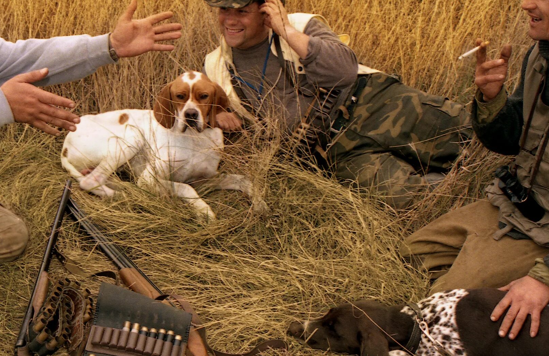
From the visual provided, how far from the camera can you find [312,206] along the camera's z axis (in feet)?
13.0

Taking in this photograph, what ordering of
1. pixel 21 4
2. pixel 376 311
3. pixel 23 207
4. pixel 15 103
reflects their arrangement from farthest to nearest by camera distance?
pixel 21 4, pixel 23 207, pixel 376 311, pixel 15 103

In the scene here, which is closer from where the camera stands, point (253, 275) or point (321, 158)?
point (253, 275)

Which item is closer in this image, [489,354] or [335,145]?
[489,354]

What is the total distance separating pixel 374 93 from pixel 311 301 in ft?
5.43

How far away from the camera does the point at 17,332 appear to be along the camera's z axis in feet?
10.0

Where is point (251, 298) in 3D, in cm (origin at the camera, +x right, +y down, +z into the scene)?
(-12, 62, 336)

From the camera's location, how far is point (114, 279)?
135 inches

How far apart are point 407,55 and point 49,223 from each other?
3.00 m

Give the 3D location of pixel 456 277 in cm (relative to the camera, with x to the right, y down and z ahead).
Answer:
(90, 50, 339)

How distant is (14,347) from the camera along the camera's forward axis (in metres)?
2.83

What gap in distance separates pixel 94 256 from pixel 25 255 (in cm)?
39

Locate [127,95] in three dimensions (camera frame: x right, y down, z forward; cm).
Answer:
(-115, -65, 505)

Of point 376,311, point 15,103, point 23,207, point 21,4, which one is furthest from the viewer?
point 21,4

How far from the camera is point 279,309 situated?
10.9 ft

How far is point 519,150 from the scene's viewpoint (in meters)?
3.55

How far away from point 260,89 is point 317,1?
160 cm

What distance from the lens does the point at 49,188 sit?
4194 mm

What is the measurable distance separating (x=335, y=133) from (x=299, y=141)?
0.92 feet

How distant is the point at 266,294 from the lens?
3414 mm

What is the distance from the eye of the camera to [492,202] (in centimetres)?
359

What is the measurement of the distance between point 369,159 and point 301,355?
5.18 ft

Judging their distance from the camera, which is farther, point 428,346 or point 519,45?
point 519,45
